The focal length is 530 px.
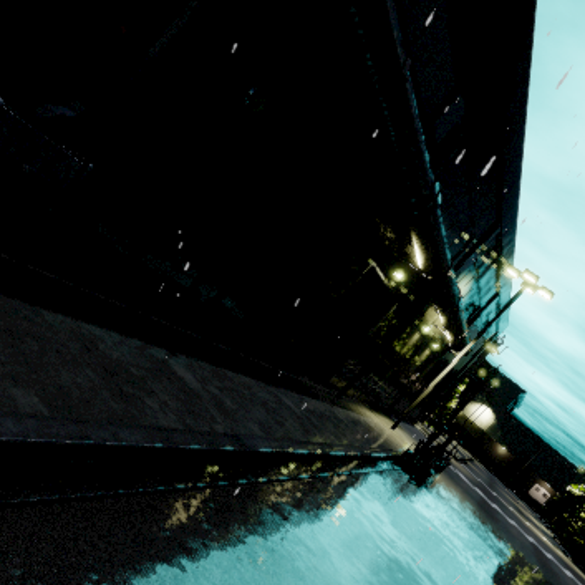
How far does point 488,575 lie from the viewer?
575 inches

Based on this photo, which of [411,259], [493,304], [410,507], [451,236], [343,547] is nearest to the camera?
[343,547]

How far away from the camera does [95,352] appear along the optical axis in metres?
6.45

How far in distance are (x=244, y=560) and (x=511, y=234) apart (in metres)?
23.7

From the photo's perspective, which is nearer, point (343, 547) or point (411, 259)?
point (343, 547)

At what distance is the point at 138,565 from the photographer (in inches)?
160

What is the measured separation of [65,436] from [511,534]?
1233 inches

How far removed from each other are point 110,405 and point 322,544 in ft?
12.9

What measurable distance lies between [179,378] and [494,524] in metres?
25.2

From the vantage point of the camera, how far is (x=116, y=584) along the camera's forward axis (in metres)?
3.70

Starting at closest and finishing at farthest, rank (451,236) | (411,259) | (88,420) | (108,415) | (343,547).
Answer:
(88,420) → (108,415) → (343,547) → (411,259) → (451,236)

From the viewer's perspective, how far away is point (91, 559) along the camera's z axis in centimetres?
372

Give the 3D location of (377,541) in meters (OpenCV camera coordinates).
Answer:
(1.52, 4.61, 9.60)

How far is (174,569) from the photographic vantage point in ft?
14.4

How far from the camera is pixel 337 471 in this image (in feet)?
38.0

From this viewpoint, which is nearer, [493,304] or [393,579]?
[393,579]

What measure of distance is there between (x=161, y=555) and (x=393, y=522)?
28.1 feet

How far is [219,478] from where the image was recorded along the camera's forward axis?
6541mm

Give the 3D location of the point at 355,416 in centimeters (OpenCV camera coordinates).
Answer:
(236, 493, 2046)

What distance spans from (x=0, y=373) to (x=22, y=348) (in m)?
0.72

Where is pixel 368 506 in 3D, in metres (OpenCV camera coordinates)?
(1.61, 4.68, 11.33)

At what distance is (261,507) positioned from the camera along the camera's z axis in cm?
691

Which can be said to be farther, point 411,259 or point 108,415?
point 411,259
